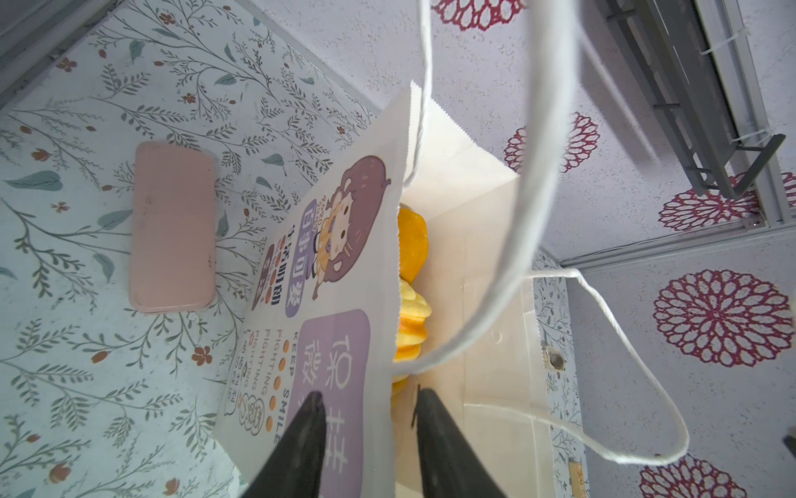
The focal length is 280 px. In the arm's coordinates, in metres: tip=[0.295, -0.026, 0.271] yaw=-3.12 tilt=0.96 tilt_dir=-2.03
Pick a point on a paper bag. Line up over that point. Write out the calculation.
Paper bag: at (316, 341)
Going straight down, the gripper lands at: (372, 407)
Offset right in the picture ~ 0.001 m
Offset up in the picture ~ 0.022 m
Picture right, in the arm's axes = (cos(yaw), sin(yaw)) = (cos(-3.12), sin(-3.12)) = (-1.000, -0.022)
Picture up, in the arm's axes = (-sin(yaw), cos(yaw)) = (0.022, -1.000)
Move = offset right * picture right + offset up * picture up = 0.001 * (-1.000, -0.022) + 0.022 * (0.022, -1.000) = (-0.001, -0.022) m
Goal = tip + move = (0.295, -0.026) + (-0.001, -0.022) = (0.294, -0.048) m
Distance to move = sqrt((-0.001)**2 + (-0.022)**2) = 0.022 m
Lined up to begin with (within 0.02 m)? 0.022 >= 0.02, so no
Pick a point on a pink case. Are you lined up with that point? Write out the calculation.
Pink case: at (172, 258)
Going straight down, the gripper lands at: (372, 407)
Offset right in the picture ~ -0.075 m
Offset up in the picture ~ 0.100 m
Picture right, in the arm's axes = (cos(yaw), sin(yaw)) = (cos(-3.12), sin(-3.12)) = (-1.000, -0.022)
Picture up, in the arm's axes = (-sin(yaw), cos(yaw)) = (0.022, -1.000)
Move = offset right * picture right + offset up * picture up = -0.075 * (-1.000, -0.022) + 0.100 * (0.022, -1.000) = (0.077, -0.098) m
Goal = tip + move = (0.295, -0.026) + (0.077, -0.098) = (0.372, -0.124) m
Distance to move = sqrt(0.077**2 + (-0.098)**2) = 0.125 m
Lined up (within 0.02 m)? 0.125 >= 0.02, so no
